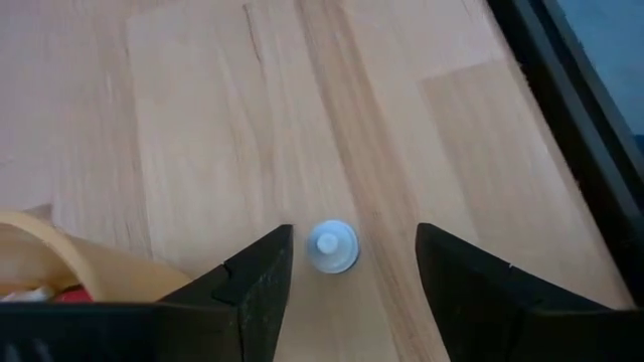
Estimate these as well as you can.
Need the left-right offset of the small food coloring bottle @ 333,246 wrt the fingertips.
Answer: Left: 0.7 cm
What is the distance between the camera and the small food coloring bottle @ 333,246?
Answer: Roughly 9.9 cm
